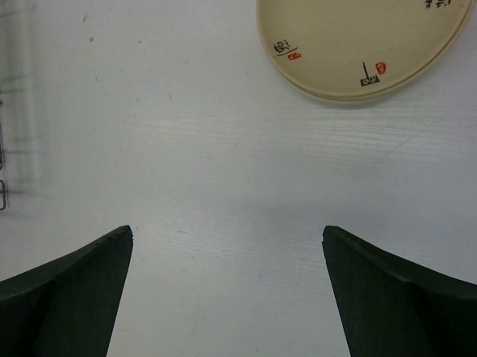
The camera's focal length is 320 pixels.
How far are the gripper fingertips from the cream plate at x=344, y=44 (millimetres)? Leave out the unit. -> 207
